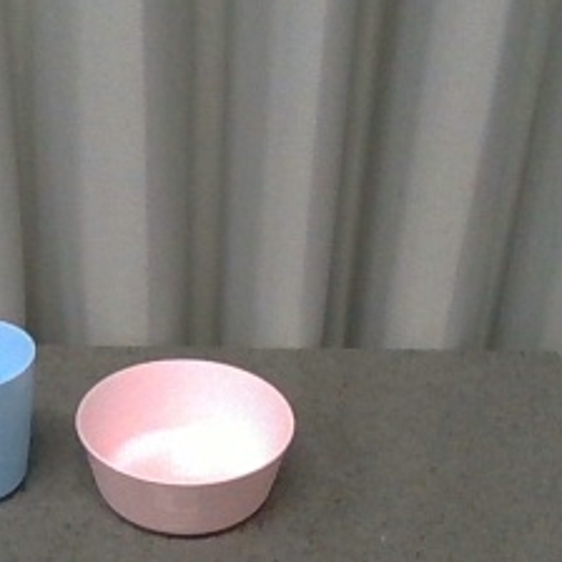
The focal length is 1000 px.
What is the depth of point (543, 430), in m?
0.622
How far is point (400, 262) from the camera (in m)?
0.700
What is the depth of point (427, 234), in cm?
68.4
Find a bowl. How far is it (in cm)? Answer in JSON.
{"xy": [186, 437], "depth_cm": 60.3}
